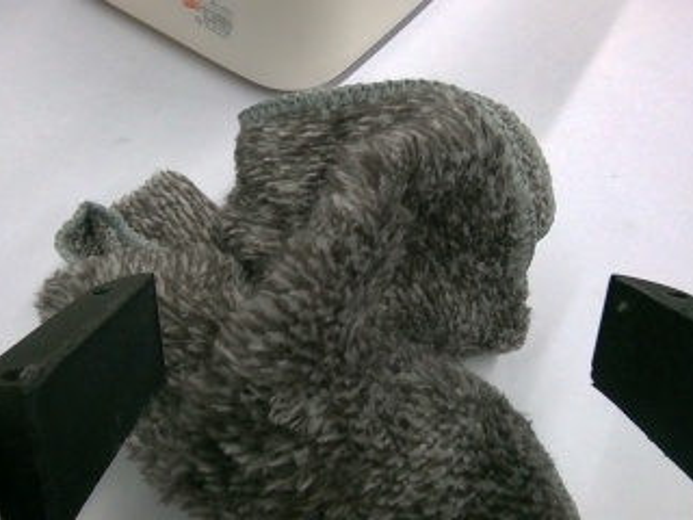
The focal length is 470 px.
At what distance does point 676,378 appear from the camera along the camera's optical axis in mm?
74

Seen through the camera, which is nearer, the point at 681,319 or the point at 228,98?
the point at 681,319

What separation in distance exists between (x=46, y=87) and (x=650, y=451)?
28.0 cm

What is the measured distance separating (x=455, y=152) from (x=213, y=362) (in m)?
0.064

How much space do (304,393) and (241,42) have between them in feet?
0.634

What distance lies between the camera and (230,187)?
19.1 centimetres

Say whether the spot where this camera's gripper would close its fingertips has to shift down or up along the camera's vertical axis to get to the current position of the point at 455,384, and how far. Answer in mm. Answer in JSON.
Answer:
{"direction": "down", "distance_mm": 19}

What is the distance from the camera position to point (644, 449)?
6.15 inches

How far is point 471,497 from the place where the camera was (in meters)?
0.090

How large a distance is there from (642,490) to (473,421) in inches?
3.70

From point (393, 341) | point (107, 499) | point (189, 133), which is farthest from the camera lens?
point (189, 133)

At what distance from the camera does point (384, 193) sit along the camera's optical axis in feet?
0.292

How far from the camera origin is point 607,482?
14.9 cm

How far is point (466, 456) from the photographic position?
0.300 feet

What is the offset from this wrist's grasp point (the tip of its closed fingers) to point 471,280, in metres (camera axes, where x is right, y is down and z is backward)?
(0.027, -0.002, -0.015)

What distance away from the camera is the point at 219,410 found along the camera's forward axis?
7.7 cm

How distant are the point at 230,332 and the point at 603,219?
186 mm

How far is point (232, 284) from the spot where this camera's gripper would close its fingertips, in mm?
36

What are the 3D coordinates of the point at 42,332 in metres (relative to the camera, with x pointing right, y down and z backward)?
(-0.043, 0.010, -0.065)

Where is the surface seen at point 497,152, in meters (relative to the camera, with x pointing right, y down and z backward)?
(0.034, -0.024, -0.106)

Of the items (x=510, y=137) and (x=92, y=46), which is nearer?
(x=510, y=137)

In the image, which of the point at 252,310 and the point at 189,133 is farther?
the point at 189,133

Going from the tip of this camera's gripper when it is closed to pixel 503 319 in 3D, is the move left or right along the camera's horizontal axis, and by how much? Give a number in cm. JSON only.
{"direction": "right", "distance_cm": 3.9}

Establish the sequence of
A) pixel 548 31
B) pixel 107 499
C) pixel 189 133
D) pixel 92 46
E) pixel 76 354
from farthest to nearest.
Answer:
pixel 548 31 → pixel 92 46 → pixel 189 133 → pixel 107 499 → pixel 76 354

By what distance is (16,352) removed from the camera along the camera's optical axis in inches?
2.39

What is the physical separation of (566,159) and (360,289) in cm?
18.0

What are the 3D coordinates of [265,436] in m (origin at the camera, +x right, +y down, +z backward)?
(-0.013, 0.029, -0.076)
